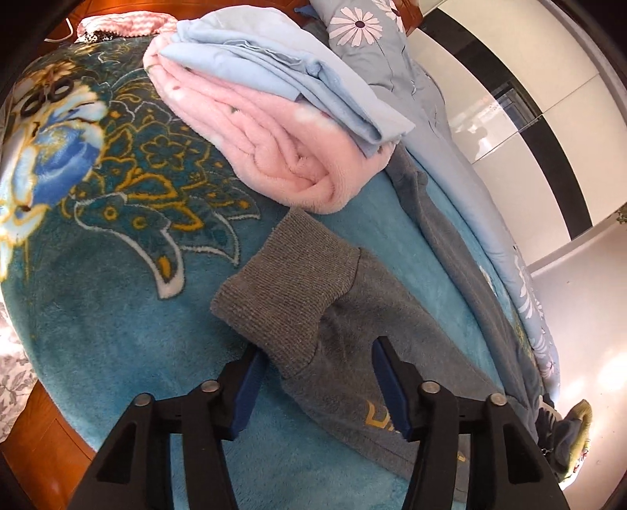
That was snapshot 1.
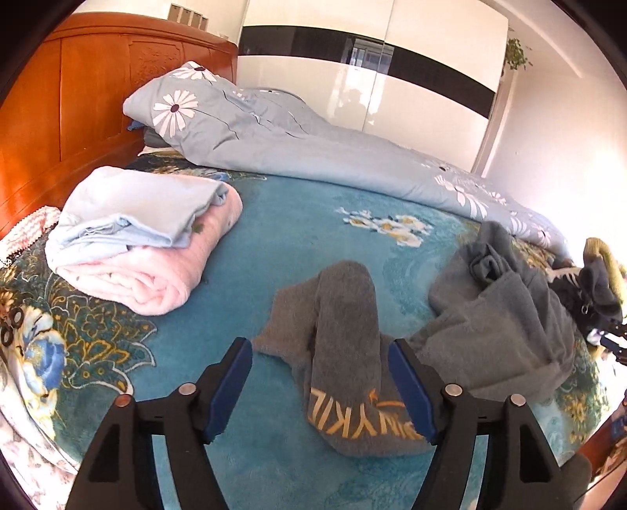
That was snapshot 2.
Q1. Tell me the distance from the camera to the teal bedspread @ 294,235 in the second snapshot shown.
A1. Approximately 39.2 cm.

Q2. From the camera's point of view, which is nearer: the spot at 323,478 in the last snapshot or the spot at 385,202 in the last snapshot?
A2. The spot at 323,478 in the last snapshot, by the look of it.

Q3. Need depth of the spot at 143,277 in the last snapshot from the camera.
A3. Looks like 20.8 cm.

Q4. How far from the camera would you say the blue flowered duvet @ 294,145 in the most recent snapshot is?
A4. Estimated at 66.4 cm.

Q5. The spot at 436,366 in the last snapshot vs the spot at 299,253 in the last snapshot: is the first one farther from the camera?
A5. No.

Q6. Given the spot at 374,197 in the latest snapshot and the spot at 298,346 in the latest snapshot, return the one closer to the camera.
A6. The nearer one is the spot at 298,346 in the latest snapshot.

